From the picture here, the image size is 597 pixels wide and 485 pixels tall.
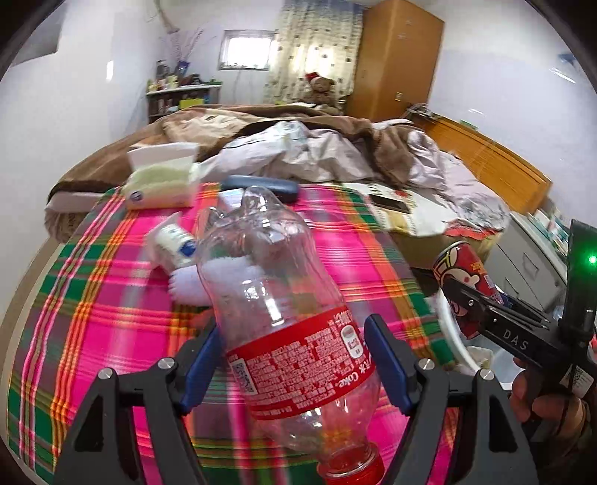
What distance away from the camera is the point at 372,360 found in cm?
9.6

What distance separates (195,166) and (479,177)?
4.927ft

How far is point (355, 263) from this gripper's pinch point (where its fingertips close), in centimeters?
20.6

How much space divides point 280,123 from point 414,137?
0.66 m

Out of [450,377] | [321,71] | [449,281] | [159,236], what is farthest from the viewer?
[321,71]

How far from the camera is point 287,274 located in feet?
0.34

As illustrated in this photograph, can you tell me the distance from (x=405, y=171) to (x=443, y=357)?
879 mm

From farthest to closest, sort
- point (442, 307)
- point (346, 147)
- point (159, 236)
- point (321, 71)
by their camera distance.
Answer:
point (321, 71) → point (346, 147) → point (442, 307) → point (159, 236)

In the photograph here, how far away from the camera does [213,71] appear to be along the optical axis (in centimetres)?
175.3

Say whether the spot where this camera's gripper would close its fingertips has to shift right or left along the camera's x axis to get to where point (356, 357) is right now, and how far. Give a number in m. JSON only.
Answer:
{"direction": "right", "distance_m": 0.027}

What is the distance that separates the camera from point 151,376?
6.3 cm

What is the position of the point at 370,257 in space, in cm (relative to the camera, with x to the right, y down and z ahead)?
(11.3, -0.1, 33.3)

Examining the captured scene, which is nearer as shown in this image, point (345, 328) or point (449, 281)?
point (345, 328)

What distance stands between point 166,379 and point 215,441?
5.08 inches

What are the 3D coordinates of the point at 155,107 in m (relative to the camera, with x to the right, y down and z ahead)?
(-1.399, -1.502, 1.610)

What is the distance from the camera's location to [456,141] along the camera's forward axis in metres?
1.18

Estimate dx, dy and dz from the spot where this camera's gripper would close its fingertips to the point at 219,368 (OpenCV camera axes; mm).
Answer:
(-69, 67, 56)

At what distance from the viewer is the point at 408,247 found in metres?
0.68

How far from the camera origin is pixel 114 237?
0.28 meters

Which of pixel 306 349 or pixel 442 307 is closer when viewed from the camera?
pixel 306 349

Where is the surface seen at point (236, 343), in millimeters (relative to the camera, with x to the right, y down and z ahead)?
(-25, 37, 92)

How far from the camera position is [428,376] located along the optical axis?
0.07 metres

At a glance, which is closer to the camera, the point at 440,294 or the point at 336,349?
the point at 336,349

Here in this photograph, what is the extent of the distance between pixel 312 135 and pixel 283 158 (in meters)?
0.20

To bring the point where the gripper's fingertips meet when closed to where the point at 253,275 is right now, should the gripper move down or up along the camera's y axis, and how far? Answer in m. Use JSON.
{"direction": "up", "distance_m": 0.027}

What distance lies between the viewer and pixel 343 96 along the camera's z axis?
2028mm

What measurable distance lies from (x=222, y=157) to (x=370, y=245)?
0.42 metres
